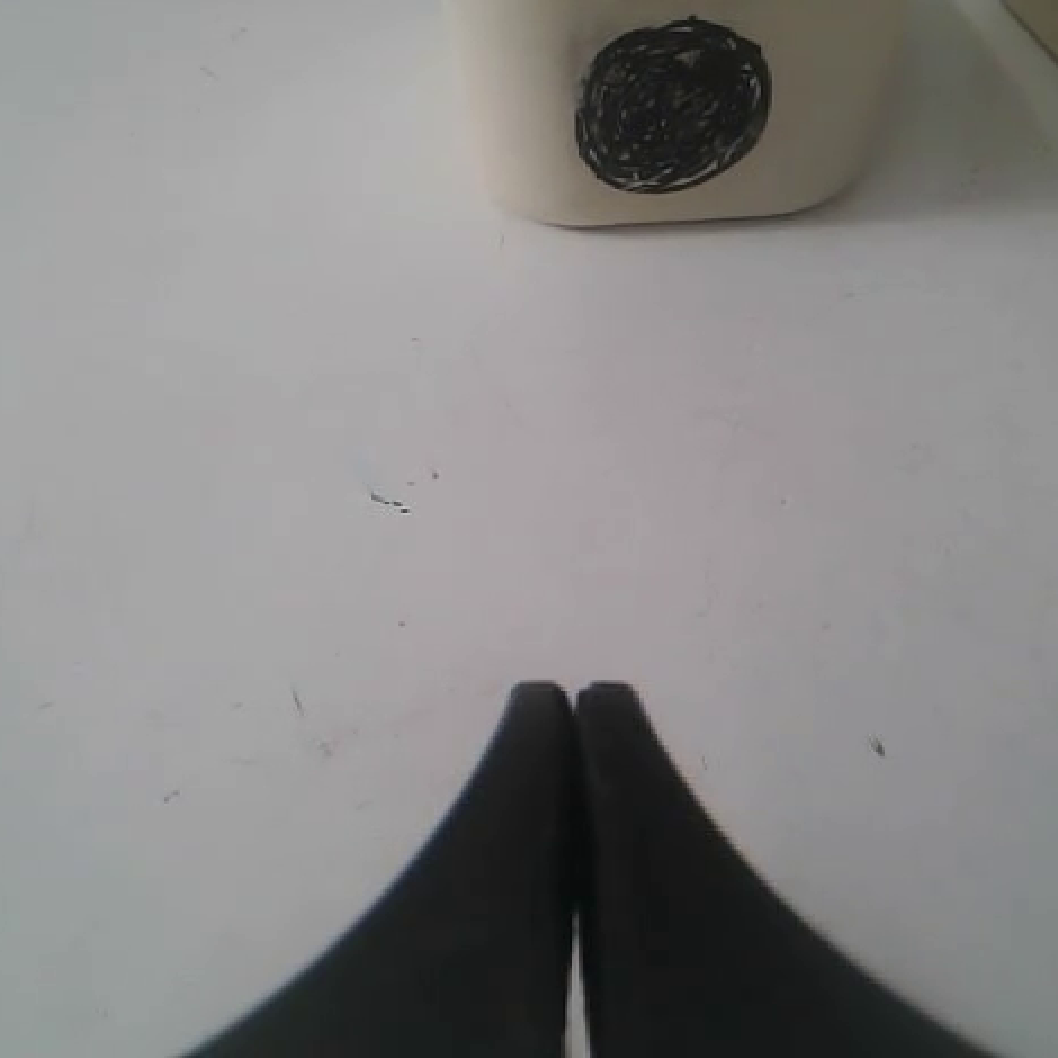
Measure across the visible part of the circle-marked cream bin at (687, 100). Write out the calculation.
Physical span ~ 15.0 cm
Edges: (469, 101), (881, 101)
Span in pixels = 881 - 469 = 412 px
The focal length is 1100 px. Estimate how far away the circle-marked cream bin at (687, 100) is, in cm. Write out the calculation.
Depth = focal length * physical span / span in pixels = 1100 * 15.0 / 412 = 40.0 cm
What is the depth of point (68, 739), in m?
0.27
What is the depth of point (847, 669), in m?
0.27
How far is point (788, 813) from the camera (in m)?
0.25
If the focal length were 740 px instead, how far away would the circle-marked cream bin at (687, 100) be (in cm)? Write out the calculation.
Depth = focal length * physical span / span in pixels = 740 * 15.0 / 412 = 26.9 cm
